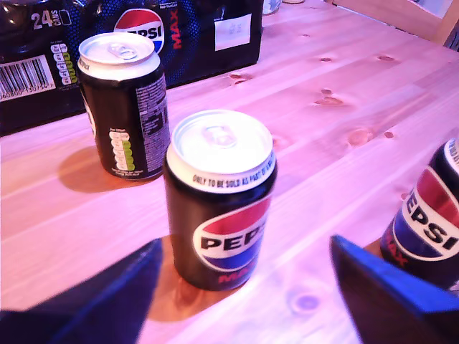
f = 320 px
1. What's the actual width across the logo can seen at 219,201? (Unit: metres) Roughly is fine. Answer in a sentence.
Measured across, the logo can seen at 219,201 comes to 0.06 m.
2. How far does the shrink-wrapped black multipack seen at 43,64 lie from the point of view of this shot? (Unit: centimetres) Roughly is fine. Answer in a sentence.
From the viewpoint of this photo, the shrink-wrapped black multipack seen at 43,64 is 32 cm away.
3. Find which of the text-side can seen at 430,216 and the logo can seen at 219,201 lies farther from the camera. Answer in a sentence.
Looking at the text-side can seen at 430,216 and the logo can seen at 219,201, the one further back is the text-side can.
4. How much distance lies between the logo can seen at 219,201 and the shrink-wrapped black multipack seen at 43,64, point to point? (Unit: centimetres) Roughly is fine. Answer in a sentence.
Between the logo can seen at 219,201 and the shrink-wrapped black multipack seen at 43,64, the distance is 27 cm.
